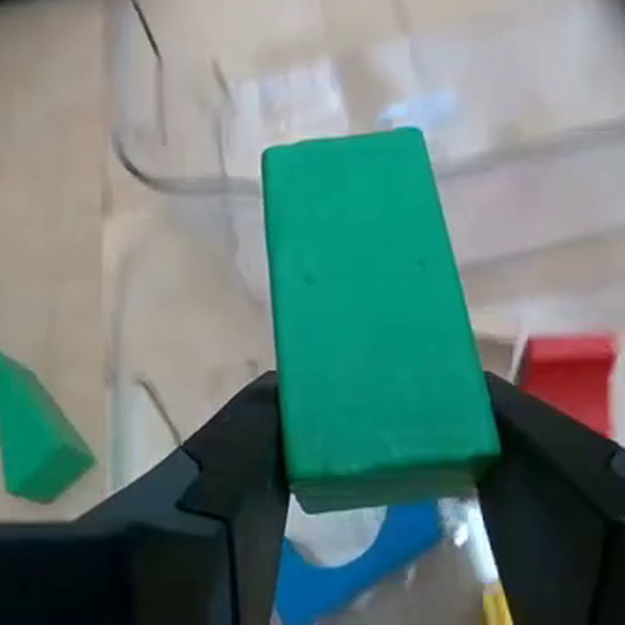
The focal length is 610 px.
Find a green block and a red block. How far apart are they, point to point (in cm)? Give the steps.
Green block: at (386, 412), depth ≈ 8.2 cm
Red block: at (566, 369), depth ≈ 21.2 cm
Offset across the image ≈ 7.8 cm
Depth offset = 21.2 - 8.2 = 13.0 cm
Straight-line distance = √(offset across the image² + depth offset²) = √(7.8² + 13.0²) = 15.2 cm
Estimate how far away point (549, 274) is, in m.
0.262
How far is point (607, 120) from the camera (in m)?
0.294
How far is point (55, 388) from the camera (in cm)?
27.5
